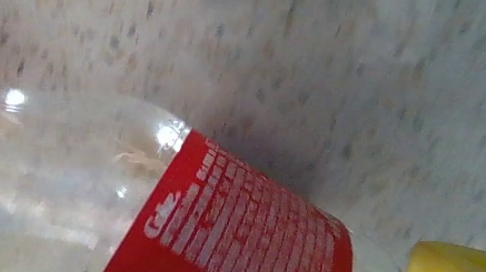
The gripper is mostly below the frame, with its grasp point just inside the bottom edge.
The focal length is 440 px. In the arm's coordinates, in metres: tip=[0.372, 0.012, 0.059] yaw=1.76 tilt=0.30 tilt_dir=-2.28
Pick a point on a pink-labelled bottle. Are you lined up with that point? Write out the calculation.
Pink-labelled bottle: pixel (130, 243)
Going straight down, the gripper lands at: (189, 264)
Offset right in the picture ≈ -0.009 m
Offset up in the picture ≈ 0.009 m
Picture right, in the arm's axes = (cos(yaw), sin(yaw)) = (cos(1.76), sin(1.76)) = (-0.188, 0.982)
Picture up, in the arm's axes = (-sin(yaw), cos(yaw)) = (-0.982, -0.188)
Move = offset right * picture right + offset up * picture up = -0.009 * (-0.188, 0.982) + 0.009 * (-0.982, -0.188) = (-0.007, -0.011) m
New position = tip + move = (0.372, 0.012) + (-0.007, -0.011) = (0.365, 0.001) m
Length of the move = sqrt((-0.007)^2 + (-0.011)^2) = 0.013 m
Lined up (within 0.02 m)? 0.013 < 0.02, so yes
